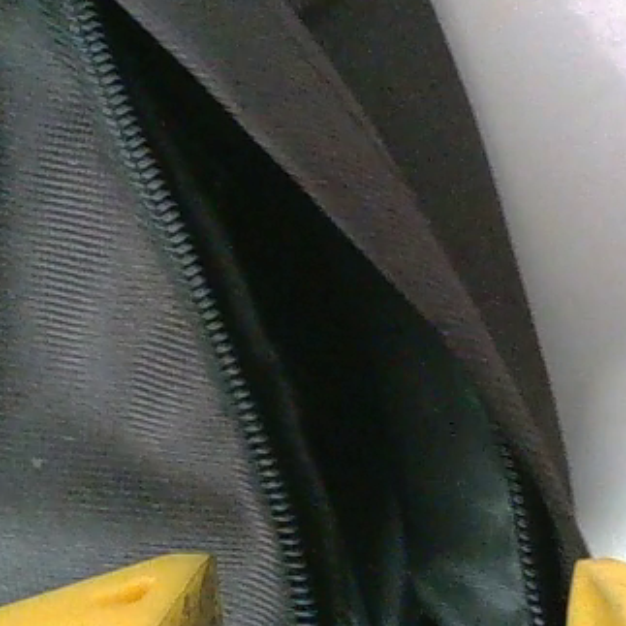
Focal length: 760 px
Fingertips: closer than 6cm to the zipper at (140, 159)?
No

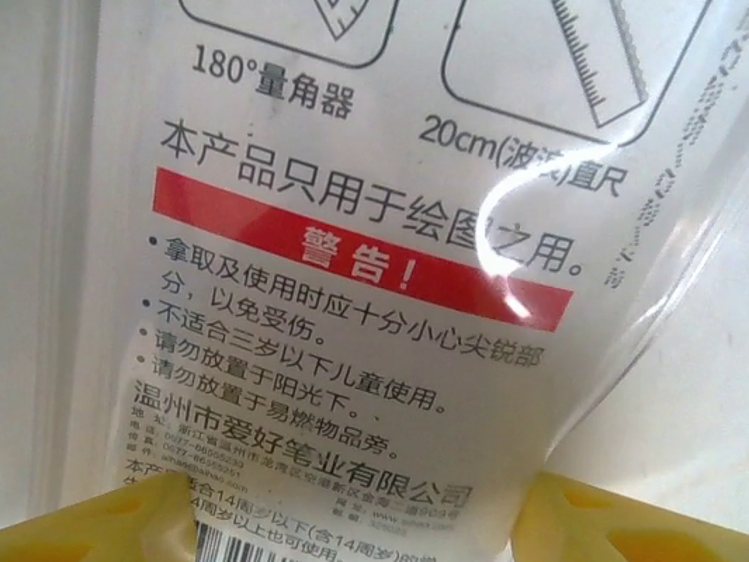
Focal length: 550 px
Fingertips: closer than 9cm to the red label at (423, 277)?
Yes

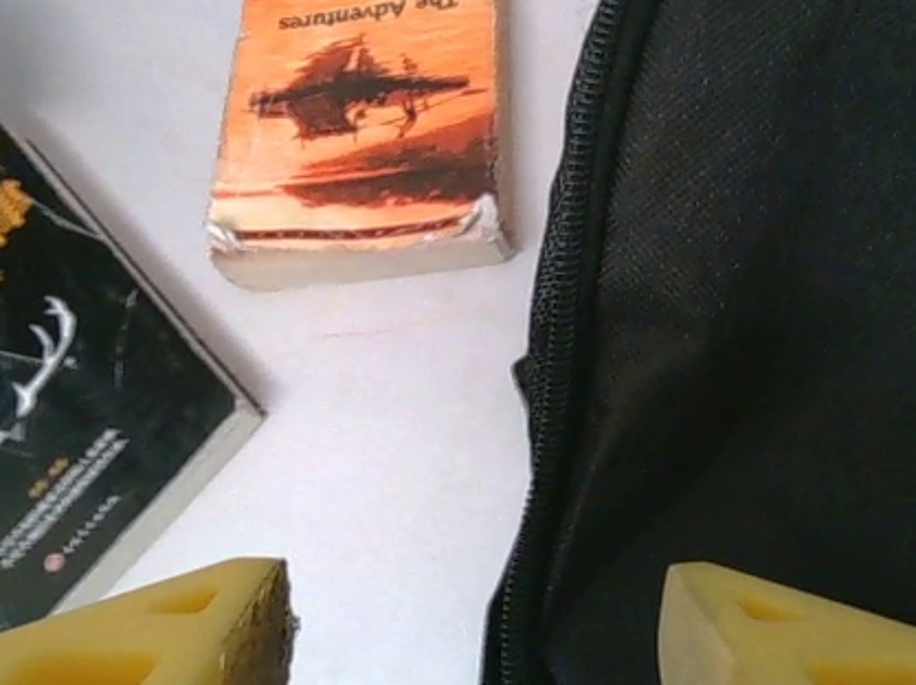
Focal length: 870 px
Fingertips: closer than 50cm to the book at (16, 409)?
Yes

